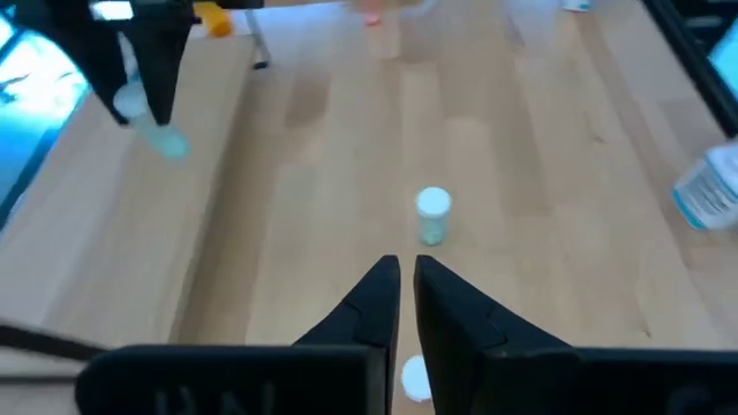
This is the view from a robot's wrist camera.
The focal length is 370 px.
[request] If the photo were rotated 360 degrees, which side would the bottle @ (x=706, y=189) end up on, right or left?
[reply] right
[request] If the image were rotated by 180 degrees, would the bottle @ (x=706, y=189) lie to the left or right of the white cap @ (x=434, y=197)?
[reply] left
